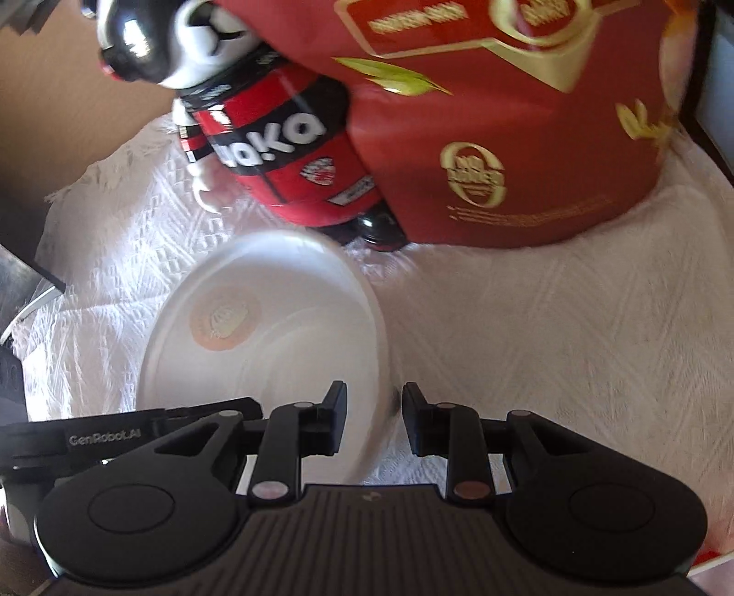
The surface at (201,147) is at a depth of 17.0 centimeters.
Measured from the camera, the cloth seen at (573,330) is 16.8 centimeters away.
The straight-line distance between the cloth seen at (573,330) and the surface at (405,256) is 11.6 centimeters.
